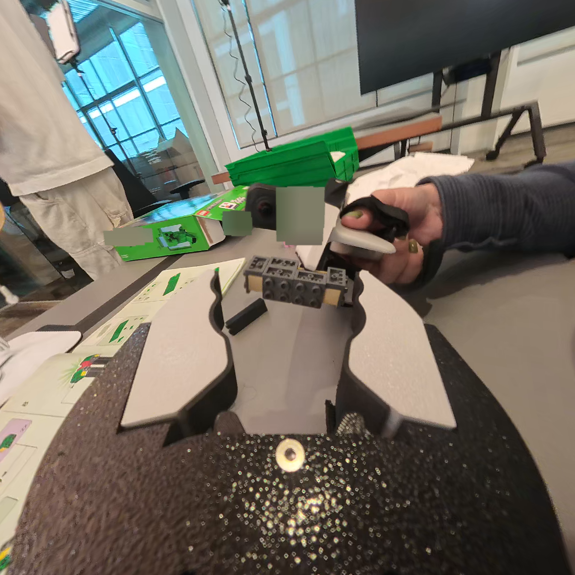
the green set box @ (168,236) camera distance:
0.51 m
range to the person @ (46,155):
0.70 m
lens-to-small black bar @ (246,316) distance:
0.26 m
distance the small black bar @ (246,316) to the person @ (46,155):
0.89 m
